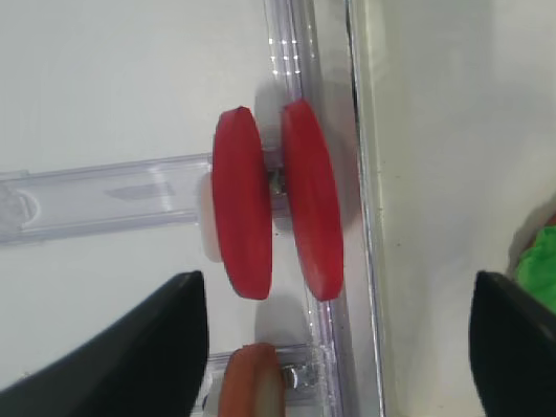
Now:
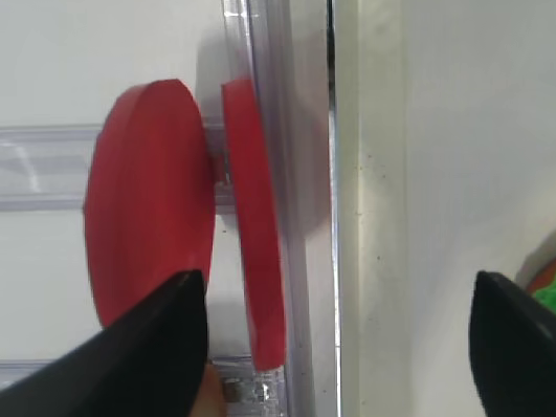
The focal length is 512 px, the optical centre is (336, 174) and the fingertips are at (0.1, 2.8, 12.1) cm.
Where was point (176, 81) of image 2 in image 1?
[249, 110]
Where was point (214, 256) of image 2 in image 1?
[273, 254]
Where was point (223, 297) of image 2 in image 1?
[278, 291]
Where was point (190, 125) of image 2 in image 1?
[256, 147]
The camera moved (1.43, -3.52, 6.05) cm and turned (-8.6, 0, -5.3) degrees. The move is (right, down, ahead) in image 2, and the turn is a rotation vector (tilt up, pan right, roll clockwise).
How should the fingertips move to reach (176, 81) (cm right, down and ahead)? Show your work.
Same point in image 1: (249, 110)
Lens distortion: small
Without the rotation = (249, 110) rotated by (8.6, 0, 5.3) degrees = (256, 22)
Disparity in x = 256 - 176 = 80 px
Pixels from centre = 256 - 336 = -80 px
Depth = (focal length * move right - pixels from centre * move ahead) / disparity = (512 * 1.43 - (-80) * 6.05) / 80 = (732.16 - (-484)) / 80 = 1216.16 / 80 = 15.2 cm
Right of the camera = (x - centre x) * depth / focal length = (176 - 336) * 15.2 / 512 = -4.8 cm
Down from the camera = (y - centre y) * depth / focal length = (81 - 174) * 15.2 / 512 = -2.8 cm
From the fingertips = (right, down, depth) - fingertips = (-4.8, -2.8, 15.2) - (0.1, 2.8, 12.1) = (-4.9, -5.6, 3.1) cm
Between the fingers? no
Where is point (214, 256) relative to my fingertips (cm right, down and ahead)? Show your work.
Same point in image 1: (273, 254)
Lens distortion: small
Without the rotation = (273, 254) rotated by (8.6, 0, 5.3) degrees = (270, 171)
Disparity in y = 171 - 256 = -85 px
Pixels from centre = 171 - 174 = -3 px
Depth = (focal length * move down - pixels from centre * move ahead) / disparity = (512 * (-3.52) - (-3) * 6.05) / (-85) = (-1802.24 - (-18.15)) / (-85) = -1784.09 / (-85) = 21.0 cm
Right of the camera = (x - centre x) * depth / focal length = (214 - 336) * 21.0 / 512 = -5.0 cm
Down from the camera = (y - centre y) * depth / focal length = (256 - 174) * 21.0 / 512 = 3.4 cm
From the fingertips = (right, down, depth) - fingertips = (-5.0, 3.4, 21.0) - (0.1, 2.8, 12.1) = (-5.1, 0.6, 8.9) cm
Between the fingers? no
